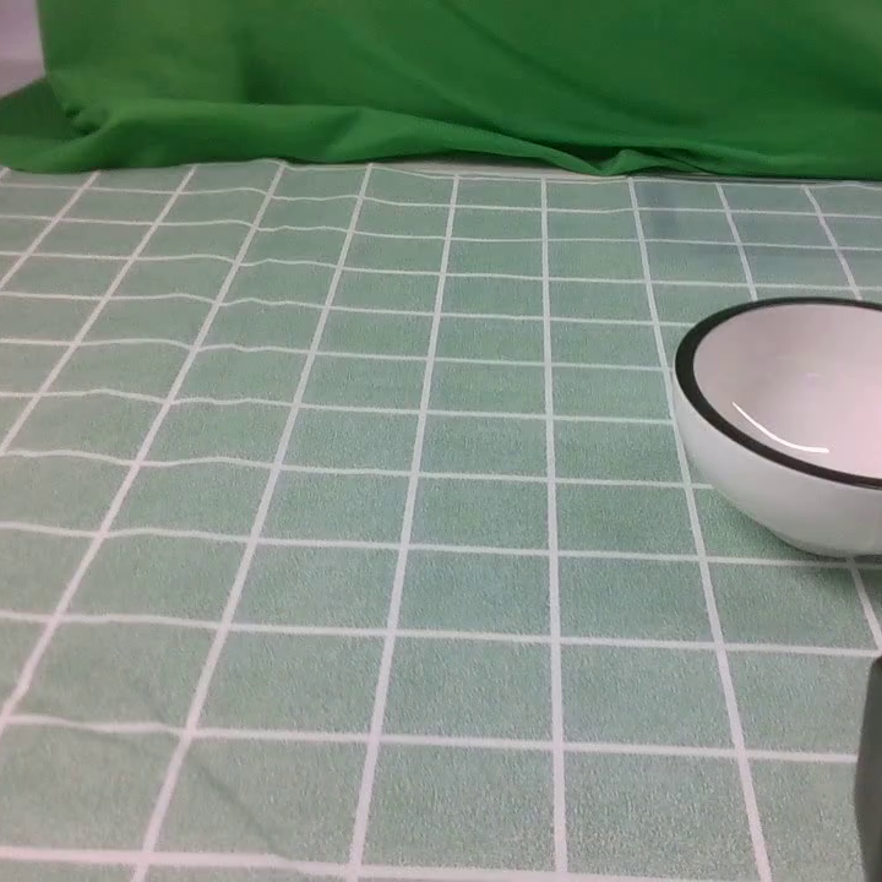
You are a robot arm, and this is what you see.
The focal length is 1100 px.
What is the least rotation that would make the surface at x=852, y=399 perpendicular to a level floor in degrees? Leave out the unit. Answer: 63
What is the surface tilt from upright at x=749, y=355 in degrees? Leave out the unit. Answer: 45
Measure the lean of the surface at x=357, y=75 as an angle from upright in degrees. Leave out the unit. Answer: 5
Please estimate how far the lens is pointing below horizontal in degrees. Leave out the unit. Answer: 34
